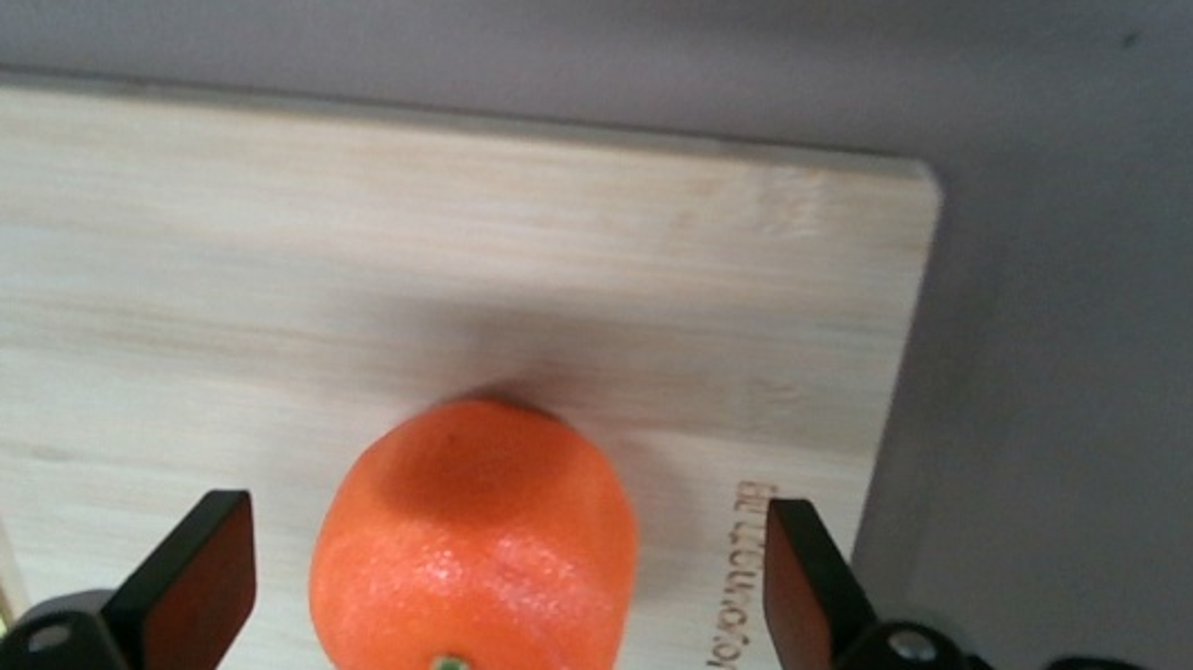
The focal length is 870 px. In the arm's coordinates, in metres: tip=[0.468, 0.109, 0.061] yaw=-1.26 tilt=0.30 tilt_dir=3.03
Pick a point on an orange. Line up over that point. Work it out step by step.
Orange: at (478, 563)
Where the gripper would land: (530, 468)
Gap right in the image ≈ -0.008 m
Gap up in the image ≈ -0.009 m
Image right, in the arm's axes = (cos(yaw), sin(yaw)) = (cos(-1.26), sin(-1.26)) = (0.306, -0.952)
Image up, in the arm's axes = (-sin(yaw), cos(yaw)) = (0.952, 0.306)
Move = gap right × image right + gap up × image up = -0.008 × (0.306, -0.952) + (-0.009) × (0.952, 0.306) = (-0.011, 0.005) m
New position = tip + move = (0.468, 0.109) + (-0.011, 0.005) = (0.457, 0.114) m
Distance to move = √((-0.011)² + 0.005²) = 0.012 m
Lined up already (within 0.02 m)? 0.012 < 0.02, so yes
